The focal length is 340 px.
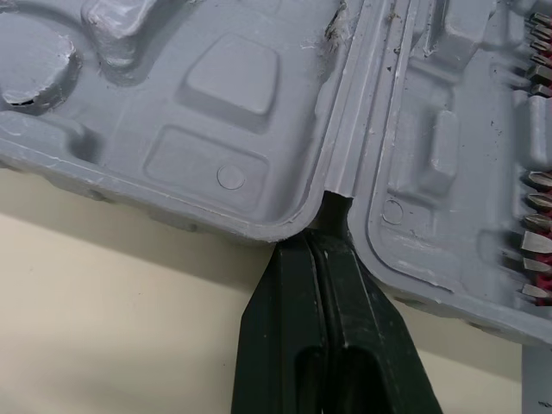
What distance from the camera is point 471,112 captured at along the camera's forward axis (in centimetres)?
12.0

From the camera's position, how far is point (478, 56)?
0.430 feet

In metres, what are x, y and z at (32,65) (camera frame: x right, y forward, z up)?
(-0.063, 0.085, 0.037)

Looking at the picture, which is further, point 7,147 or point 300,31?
point 300,31

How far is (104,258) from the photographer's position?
3.33 inches

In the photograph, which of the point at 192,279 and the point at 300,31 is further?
the point at 300,31

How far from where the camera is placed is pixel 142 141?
3.54 inches

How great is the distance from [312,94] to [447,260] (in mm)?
62

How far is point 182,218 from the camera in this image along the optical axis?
0.259 feet

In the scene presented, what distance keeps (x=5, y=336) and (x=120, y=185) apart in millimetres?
43

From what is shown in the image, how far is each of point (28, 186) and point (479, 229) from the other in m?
0.130

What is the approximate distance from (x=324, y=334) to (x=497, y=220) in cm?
8.3

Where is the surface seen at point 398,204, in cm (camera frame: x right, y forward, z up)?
(3.7, 10.6, 0.1)

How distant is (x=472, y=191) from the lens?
11.0cm

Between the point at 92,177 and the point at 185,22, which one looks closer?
the point at 92,177

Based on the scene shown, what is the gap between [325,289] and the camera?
6.8 cm

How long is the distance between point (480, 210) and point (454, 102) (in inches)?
1.58

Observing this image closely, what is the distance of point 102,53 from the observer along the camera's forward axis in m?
0.091

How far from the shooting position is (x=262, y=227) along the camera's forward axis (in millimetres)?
77

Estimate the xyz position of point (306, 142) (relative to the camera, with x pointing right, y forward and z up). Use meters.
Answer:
(0.007, 0.095, 0.019)

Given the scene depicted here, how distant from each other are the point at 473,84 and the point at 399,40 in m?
0.039
